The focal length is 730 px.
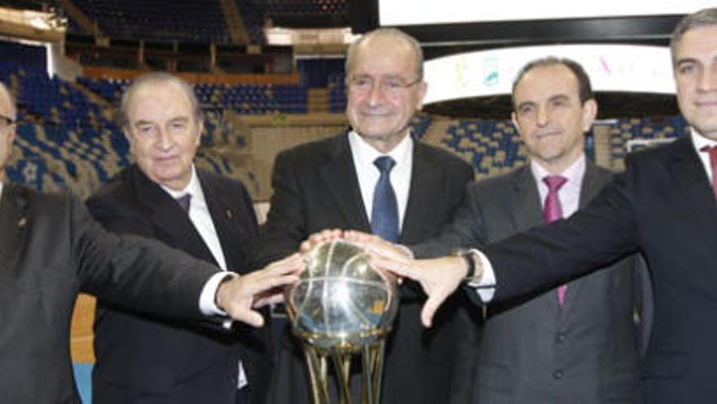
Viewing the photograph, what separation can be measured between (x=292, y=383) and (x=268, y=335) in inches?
11.0

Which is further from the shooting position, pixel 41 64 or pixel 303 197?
pixel 41 64

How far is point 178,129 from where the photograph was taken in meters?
2.22

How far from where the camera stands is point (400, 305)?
2199mm

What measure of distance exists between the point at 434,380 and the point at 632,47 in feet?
20.7

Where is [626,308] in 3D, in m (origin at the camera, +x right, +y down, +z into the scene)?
(0.75, 0.30, 2.04)

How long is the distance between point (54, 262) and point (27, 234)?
100 mm

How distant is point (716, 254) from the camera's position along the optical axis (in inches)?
67.7

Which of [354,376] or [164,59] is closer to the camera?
[354,376]

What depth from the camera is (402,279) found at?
2.00m

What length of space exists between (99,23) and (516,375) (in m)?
18.4

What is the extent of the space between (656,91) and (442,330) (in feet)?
21.2

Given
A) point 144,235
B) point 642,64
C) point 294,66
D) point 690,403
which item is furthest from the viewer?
point 294,66

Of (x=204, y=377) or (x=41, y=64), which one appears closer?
(x=204, y=377)

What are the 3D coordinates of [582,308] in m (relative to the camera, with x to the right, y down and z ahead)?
(0.62, 0.30, 2.03)

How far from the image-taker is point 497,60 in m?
7.57

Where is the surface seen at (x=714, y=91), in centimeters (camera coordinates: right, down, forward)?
(85, -26, 174)

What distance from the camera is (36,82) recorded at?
16219mm

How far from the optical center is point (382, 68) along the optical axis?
2.21 m

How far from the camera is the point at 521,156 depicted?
51.3ft

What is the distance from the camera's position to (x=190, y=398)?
212 cm

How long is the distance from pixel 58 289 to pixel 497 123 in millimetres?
15071

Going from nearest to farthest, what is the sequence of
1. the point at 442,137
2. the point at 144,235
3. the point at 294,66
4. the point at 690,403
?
the point at 690,403 < the point at 144,235 < the point at 442,137 < the point at 294,66
